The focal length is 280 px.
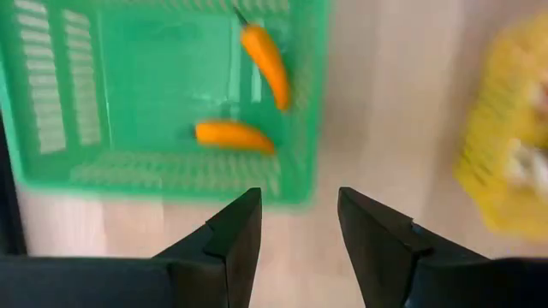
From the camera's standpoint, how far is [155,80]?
179 mm

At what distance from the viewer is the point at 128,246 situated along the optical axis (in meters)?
0.214

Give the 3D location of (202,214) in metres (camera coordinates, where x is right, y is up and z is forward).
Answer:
(-0.054, -0.042, 0.204)

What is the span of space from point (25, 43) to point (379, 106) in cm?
19.5

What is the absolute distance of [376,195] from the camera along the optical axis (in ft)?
0.636

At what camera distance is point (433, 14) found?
0.164 m

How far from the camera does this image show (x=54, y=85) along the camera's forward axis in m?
0.149

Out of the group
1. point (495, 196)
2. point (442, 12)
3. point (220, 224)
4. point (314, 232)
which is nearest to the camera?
point (220, 224)

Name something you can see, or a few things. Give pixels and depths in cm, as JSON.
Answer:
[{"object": "green basket", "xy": [163, 94], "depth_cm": 18.1}]

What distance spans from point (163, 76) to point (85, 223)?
0.430ft

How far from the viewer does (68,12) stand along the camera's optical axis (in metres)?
0.152

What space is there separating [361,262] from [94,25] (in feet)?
0.640

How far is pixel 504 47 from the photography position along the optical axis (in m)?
0.156

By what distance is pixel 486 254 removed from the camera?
201 mm

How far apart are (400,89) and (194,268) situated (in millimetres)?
172

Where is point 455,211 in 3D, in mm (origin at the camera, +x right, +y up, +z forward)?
(127, -39, 194)

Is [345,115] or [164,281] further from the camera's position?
[345,115]
